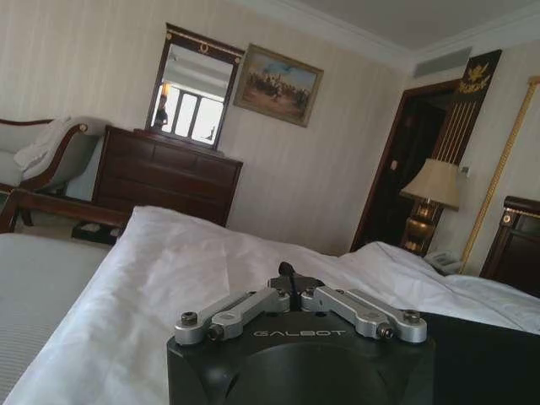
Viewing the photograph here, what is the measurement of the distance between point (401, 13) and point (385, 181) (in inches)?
63.96

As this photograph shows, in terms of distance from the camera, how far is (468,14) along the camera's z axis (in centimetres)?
261.4

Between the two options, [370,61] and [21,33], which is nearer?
[21,33]

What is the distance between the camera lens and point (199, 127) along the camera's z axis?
3246mm

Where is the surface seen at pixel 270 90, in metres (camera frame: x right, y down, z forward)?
(-0.020, -1.170, 3.343)

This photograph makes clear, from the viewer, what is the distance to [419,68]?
135.68 inches

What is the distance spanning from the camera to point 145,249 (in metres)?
1.06

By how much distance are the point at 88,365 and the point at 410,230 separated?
2.47 meters

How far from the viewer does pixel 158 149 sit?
2.80m

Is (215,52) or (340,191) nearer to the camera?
(215,52)

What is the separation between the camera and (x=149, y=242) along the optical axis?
1.11m

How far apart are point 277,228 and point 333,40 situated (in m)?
2.03

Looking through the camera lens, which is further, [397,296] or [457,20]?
[457,20]

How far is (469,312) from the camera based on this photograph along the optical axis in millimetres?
1053

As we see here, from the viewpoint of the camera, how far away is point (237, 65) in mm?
3183

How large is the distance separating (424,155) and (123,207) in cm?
304.3

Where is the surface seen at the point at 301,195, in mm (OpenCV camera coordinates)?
(320, -131, 3665)
